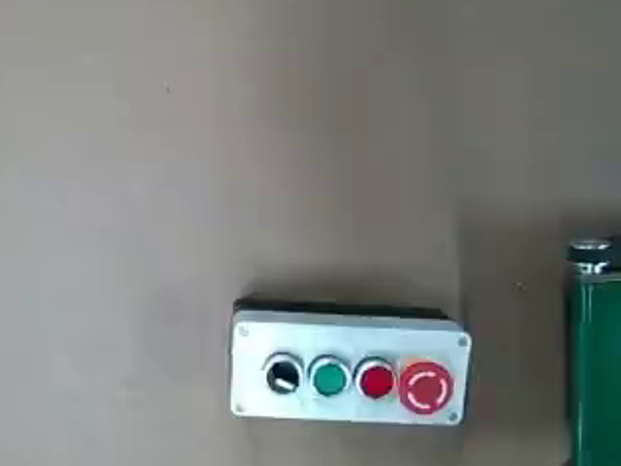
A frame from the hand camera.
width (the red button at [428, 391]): 36 mm
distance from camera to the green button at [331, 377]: 546 mm
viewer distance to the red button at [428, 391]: 537 mm
